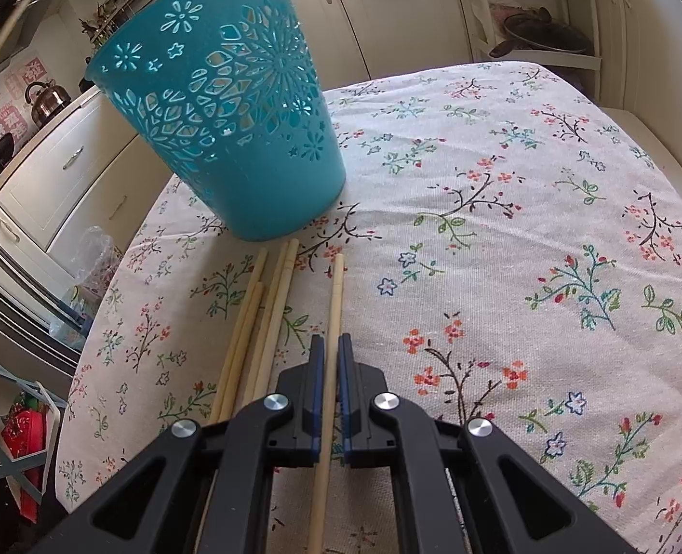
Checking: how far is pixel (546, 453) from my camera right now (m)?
0.073
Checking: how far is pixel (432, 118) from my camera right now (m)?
0.218
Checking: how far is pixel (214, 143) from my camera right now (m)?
0.127
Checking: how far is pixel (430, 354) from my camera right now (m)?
0.116
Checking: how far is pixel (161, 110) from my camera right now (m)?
0.104
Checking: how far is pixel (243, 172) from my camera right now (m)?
0.146
